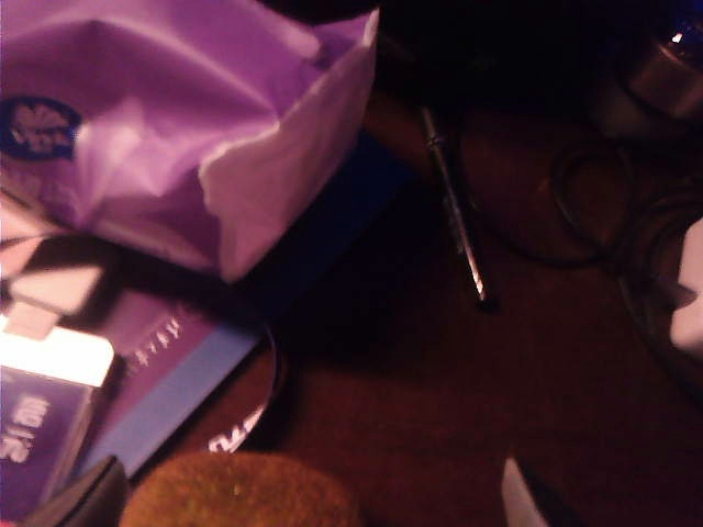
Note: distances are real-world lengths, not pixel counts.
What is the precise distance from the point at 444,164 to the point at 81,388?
179 mm

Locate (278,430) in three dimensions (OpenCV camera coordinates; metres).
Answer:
(-0.030, 0.060, 0.180)

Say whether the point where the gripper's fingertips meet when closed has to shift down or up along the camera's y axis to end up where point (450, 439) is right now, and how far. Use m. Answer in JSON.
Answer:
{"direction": "down", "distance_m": 0.029}

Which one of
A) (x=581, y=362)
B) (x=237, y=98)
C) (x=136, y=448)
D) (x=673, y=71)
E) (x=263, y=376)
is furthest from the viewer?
(x=673, y=71)

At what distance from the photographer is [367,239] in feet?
0.74

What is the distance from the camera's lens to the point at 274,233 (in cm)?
16.1

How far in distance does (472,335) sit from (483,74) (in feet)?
0.53

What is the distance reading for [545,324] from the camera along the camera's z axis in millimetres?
224

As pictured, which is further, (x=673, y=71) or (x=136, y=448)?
(x=673, y=71)

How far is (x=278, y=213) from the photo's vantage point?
157 millimetres

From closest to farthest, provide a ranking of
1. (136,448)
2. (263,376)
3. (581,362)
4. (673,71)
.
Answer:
(136,448), (263,376), (581,362), (673,71)

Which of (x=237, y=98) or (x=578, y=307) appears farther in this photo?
(x=578, y=307)

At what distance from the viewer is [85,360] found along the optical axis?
166mm

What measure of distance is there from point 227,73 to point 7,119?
68 mm

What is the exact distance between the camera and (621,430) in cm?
20.8

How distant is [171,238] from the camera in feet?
0.50

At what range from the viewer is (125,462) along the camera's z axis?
16.0 cm

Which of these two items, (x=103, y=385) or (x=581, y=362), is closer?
(x=103, y=385)

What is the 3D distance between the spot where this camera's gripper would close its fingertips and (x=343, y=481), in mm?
90

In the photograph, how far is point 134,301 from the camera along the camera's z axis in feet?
0.60

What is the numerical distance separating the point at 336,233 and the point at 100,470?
0.14m

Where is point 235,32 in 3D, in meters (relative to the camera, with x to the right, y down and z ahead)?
(-0.034, -0.064, 0.137)

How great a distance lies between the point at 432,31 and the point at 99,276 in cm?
22.6

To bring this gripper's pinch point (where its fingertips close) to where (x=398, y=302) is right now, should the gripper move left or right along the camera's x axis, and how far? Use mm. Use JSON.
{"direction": "right", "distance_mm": 25}

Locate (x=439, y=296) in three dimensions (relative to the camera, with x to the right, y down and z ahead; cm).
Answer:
(3.5, 1.4, 21.9)

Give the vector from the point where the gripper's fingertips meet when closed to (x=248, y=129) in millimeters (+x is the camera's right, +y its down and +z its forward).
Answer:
(-20, -73, 36)

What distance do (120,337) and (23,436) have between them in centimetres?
4.0
